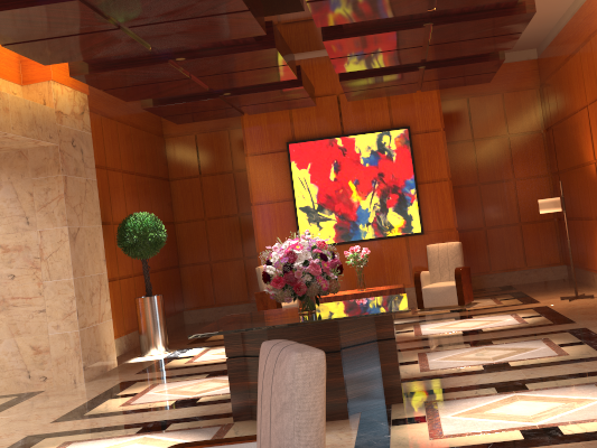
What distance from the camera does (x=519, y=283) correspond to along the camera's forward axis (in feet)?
58.4

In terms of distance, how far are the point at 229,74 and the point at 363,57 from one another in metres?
1.55

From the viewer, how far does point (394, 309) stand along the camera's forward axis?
7182 mm

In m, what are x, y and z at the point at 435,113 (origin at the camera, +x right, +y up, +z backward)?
(2.18, 1.76, -15.72)

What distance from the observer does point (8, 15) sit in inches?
294

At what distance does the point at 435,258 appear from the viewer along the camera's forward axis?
599 inches

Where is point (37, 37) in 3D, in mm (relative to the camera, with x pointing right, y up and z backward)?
(-2192, 1569, -8325)

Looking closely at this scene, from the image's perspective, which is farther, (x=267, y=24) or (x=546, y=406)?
(x=267, y=24)

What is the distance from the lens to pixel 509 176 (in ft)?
58.2

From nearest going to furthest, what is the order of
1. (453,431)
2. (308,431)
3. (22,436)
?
(308,431)
(453,431)
(22,436)

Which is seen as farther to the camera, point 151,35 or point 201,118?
point 201,118

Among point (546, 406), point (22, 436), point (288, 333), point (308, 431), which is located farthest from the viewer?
point (22, 436)

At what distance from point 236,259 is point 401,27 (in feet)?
29.6

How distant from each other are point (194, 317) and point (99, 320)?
6192mm

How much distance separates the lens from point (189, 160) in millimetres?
18338

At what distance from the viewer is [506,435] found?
609 centimetres

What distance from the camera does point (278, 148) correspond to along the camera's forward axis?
15981mm

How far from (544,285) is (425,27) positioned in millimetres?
8163

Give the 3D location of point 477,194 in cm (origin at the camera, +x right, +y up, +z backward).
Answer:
(323, 54, -1781)

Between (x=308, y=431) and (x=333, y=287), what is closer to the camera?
(x=308, y=431)

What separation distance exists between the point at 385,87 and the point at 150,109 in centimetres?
332

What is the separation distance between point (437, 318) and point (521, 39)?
5664 mm

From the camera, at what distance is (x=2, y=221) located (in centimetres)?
1155
